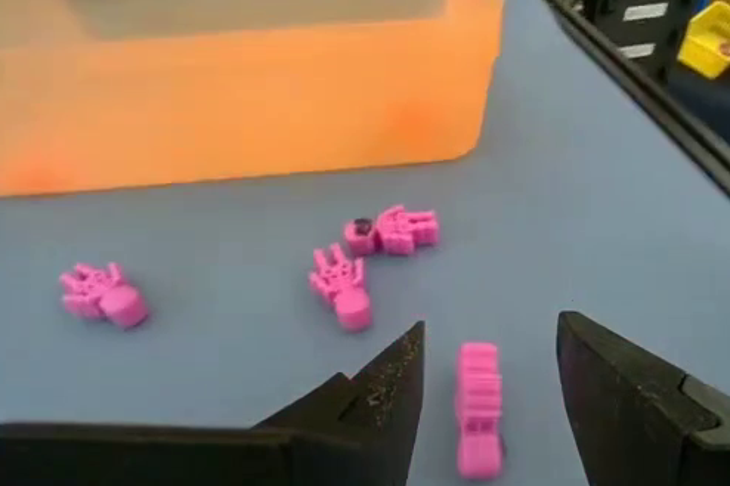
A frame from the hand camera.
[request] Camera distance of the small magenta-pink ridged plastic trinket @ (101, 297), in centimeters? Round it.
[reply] Approximately 16 cm.
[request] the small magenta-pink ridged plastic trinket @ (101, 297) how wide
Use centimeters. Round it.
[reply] Best guess: 2 cm.
